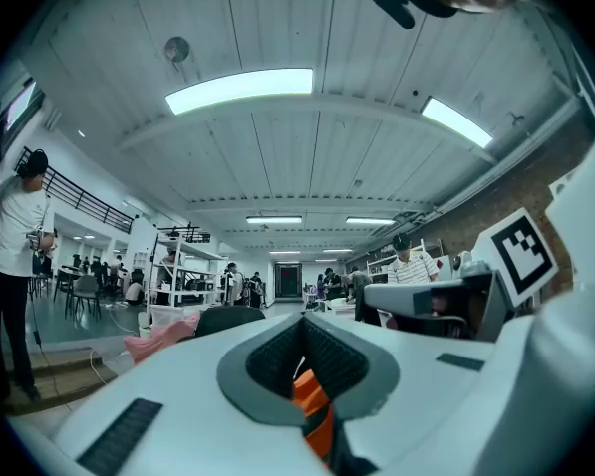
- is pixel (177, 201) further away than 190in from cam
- nope
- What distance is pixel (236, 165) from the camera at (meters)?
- around 2.084m
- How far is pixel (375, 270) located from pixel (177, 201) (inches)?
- around 233.5in
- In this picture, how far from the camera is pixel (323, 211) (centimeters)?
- around 344.9cm
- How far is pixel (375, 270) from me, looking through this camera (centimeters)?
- around 479.7cm
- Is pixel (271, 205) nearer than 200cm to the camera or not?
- nope
